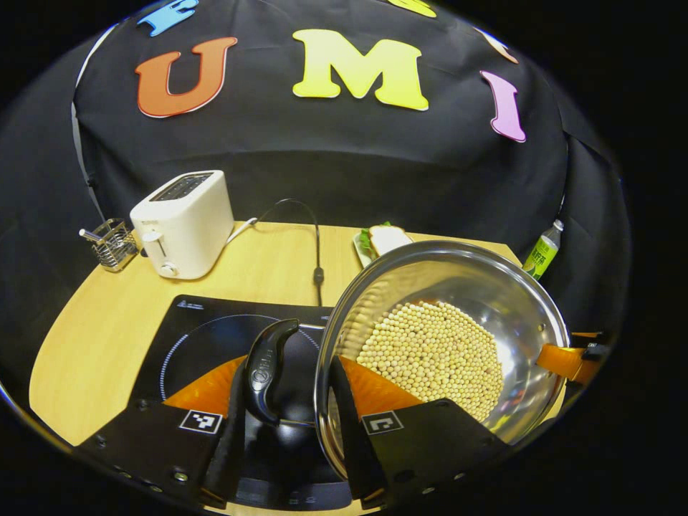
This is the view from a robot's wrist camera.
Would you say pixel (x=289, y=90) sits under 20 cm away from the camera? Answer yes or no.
No.

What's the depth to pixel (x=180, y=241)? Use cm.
Pixel (x=180, y=241) sits about 28.4 cm away.

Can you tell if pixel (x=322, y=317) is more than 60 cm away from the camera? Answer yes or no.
No.

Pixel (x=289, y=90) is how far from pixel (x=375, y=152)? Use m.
Somewhere around 0.272 m.

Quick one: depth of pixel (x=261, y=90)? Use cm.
Maybe 37.0 cm.

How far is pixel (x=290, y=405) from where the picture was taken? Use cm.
Its depth is about 15.4 cm.

